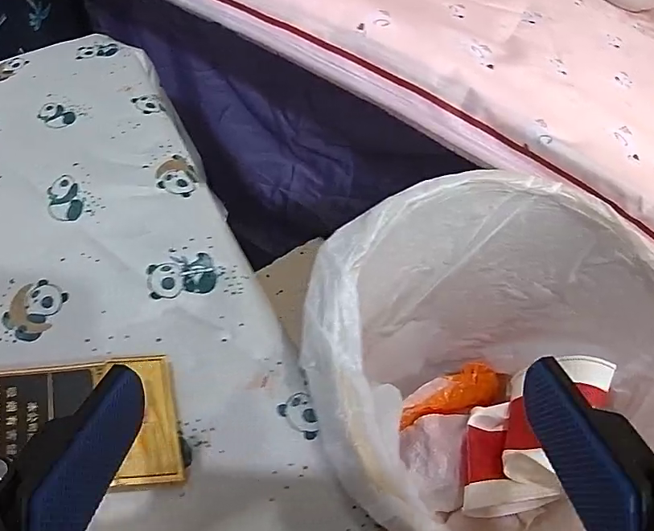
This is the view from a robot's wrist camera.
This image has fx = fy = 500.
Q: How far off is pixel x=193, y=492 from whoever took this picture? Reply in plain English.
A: The camera sees pixel x=193, y=492 at a depth of 18.0 cm.
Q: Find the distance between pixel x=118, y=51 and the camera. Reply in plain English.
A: From the lens, pixel x=118, y=51 is about 33.7 cm away.
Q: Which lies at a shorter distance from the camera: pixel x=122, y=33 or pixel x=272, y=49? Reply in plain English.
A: Of pixel x=122, y=33 and pixel x=272, y=49, the shallower in depth is pixel x=272, y=49.
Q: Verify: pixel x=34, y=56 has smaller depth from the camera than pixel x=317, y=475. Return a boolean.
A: False
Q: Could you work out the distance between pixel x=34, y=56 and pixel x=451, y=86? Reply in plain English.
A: distance from pixel x=34, y=56 to pixel x=451, y=86 is roughly 32.0 cm
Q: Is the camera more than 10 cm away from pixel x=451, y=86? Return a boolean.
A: True
